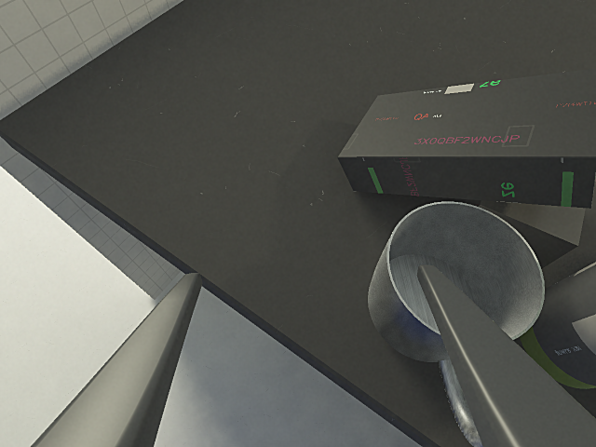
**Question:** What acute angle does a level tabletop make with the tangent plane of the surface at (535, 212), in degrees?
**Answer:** 0 degrees

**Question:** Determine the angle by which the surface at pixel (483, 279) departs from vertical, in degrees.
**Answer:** 3 degrees

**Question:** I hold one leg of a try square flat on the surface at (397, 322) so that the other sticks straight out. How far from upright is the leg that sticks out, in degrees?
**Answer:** 89 degrees

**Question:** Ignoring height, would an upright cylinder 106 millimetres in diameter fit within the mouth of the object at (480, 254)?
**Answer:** No

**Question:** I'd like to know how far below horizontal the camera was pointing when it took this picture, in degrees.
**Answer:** 61 degrees

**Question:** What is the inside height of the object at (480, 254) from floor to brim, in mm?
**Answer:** 61 millimetres

